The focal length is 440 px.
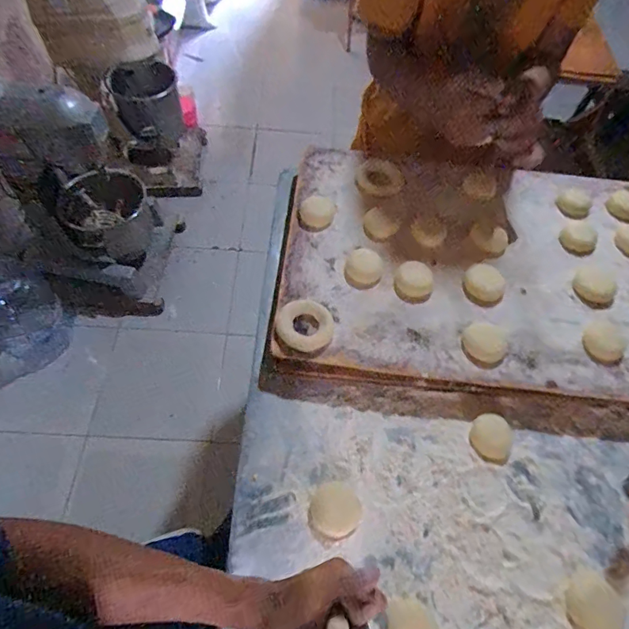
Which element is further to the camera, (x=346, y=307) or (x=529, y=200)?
(x=529, y=200)

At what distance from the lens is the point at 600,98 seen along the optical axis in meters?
1.82

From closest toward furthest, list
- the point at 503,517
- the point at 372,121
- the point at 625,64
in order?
the point at 503,517 < the point at 372,121 < the point at 625,64

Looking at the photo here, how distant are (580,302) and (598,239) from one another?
0.14 metres

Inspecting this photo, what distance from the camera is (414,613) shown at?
1.584 ft

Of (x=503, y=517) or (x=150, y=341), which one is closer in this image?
(x=503, y=517)

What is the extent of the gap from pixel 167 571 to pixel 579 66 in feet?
6.86

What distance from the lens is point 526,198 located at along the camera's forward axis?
0.74 m

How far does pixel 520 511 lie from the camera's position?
0.54m

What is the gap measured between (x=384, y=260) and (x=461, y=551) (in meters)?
0.39

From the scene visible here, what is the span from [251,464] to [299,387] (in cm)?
11.5

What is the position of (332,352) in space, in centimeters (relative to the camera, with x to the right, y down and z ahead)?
(2.4, 5.0, 58.2)

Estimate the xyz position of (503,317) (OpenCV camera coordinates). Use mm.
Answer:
(268, 4, 629)

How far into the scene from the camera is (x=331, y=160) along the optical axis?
0.78 meters

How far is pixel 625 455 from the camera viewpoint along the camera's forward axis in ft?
1.93

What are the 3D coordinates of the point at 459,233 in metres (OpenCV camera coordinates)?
(0.228, -0.127, 0.693)

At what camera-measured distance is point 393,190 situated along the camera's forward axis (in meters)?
0.74

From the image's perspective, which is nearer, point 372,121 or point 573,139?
point 372,121

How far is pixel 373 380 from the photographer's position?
23.31 inches

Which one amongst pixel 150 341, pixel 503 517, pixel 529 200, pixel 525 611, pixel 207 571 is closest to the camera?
pixel 207 571

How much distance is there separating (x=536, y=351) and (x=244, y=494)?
425 millimetres

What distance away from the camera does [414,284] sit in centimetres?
64.5

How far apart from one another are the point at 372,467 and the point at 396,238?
0.33 m
